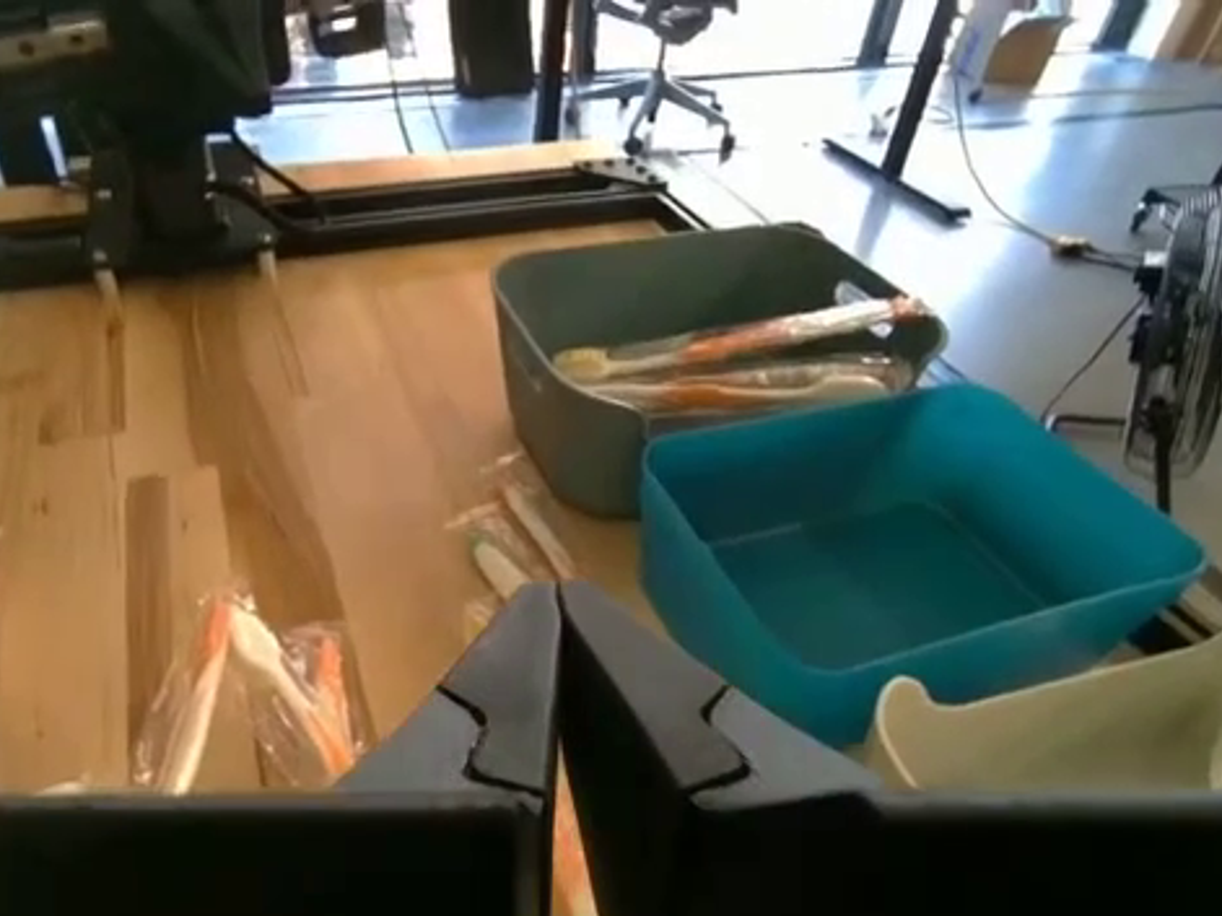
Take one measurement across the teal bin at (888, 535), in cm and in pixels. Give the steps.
True size: about 19.6 cm
Edge pixels: (658, 607), (1166, 518)
Size in the image = sqrt((1166 - 658)^2 + (607 - 518)^2) = 516 px
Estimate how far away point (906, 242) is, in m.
2.610
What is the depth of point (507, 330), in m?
0.409
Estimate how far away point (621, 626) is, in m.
0.089
